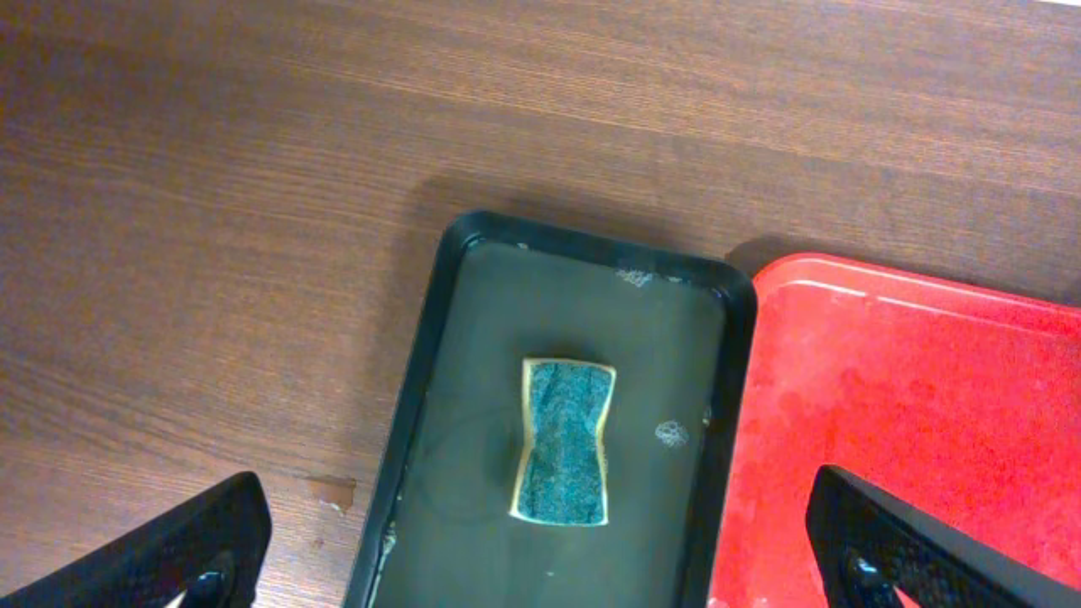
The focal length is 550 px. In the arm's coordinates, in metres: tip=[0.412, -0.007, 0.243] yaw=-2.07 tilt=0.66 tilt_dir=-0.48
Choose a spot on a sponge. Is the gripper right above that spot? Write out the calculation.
Sponge: pixel (561, 490)
Going straight down, the gripper lands at: (545, 444)
Offset right in the picture ≈ 0.009 m
Offset up in the picture ≈ -0.025 m
Picture right, in the arm's axes = (cos(yaw), sin(yaw)) = (cos(-2.07), sin(-2.07)) = (-0.479, -0.878)
Picture up, in the arm's axes = (-sin(yaw), cos(yaw)) = (0.878, -0.479)
Move = offset right · picture right + offset up · picture up = 0.009 · (-0.479, -0.878) + (-0.025) · (0.878, -0.479) = (-0.026, 0.004) m
New position = tip + move = (0.412, -0.007) + (-0.026, 0.004) = (0.386, -0.003) m
Distance to move = √((-0.026)² + 0.004²) = 0.026 m
Lined up (within 0.02 m)? 0.026 ≥ 0.02, so no
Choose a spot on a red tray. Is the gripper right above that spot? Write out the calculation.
Red tray: pixel (914, 374)
Going straight down, the gripper lands at: (545, 444)
Offset right in the picture ≈ 0.234 m
Offset up in the picture ≈ 0.043 m
Picture right, in the arm's axes = (cos(yaw), sin(yaw)) = (cos(-2.07), sin(-2.07)) = (-0.479, -0.878)
Picture up, in the arm's axes = (-sin(yaw), cos(yaw)) = (0.878, -0.479)
Move = offset right · picture right + offset up · picture up = 0.234 · (-0.479, -0.878) + 0.043 · (0.878, -0.479) = (-0.074, -0.226) m
New position = tip + move = (0.412, -0.007) + (-0.074, -0.226) = (0.338, -0.233) m
Distance to move = √((-0.074)² + (-0.226)²) = 0.238 m
Lined up (within 0.02 m)? 0.238 ≥ 0.02, so no
